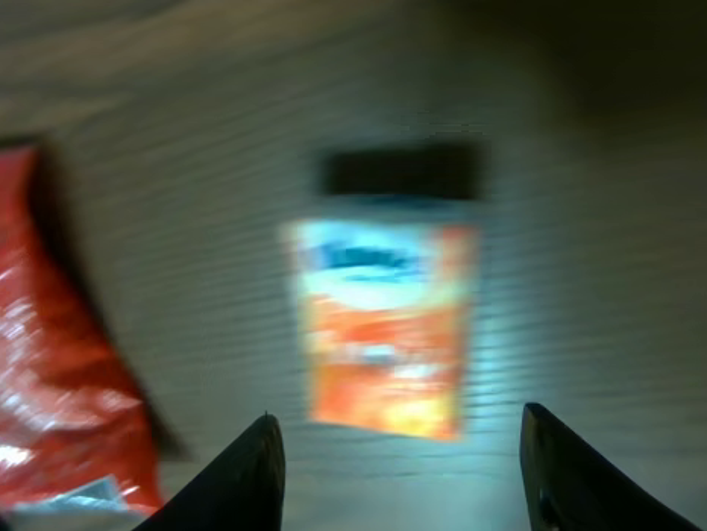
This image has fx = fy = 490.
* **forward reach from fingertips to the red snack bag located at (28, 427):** 2.9 in.
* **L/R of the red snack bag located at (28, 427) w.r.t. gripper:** Left.
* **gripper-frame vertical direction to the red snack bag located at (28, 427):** Down.
